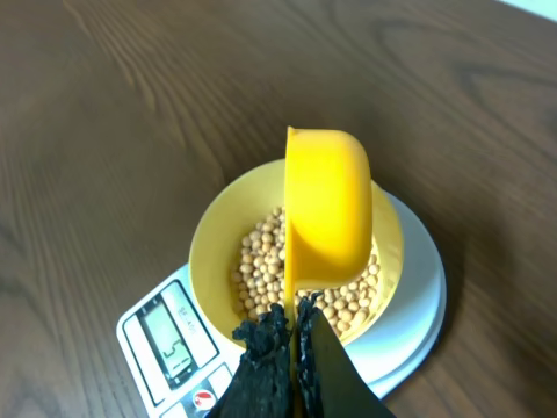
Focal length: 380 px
What's the camera depth reading for point (331, 101)?
A: 37 cm
B: 65 cm
A: 37 cm
Which lies at the greater depth: point (51, 22) or point (189, 96)?
A: point (51, 22)
B: point (189, 96)
A: point (51, 22)
Depth ordering question: point (354, 245) in front of point (323, 125) relative to the camera?
A: Yes
B: No
A: Yes
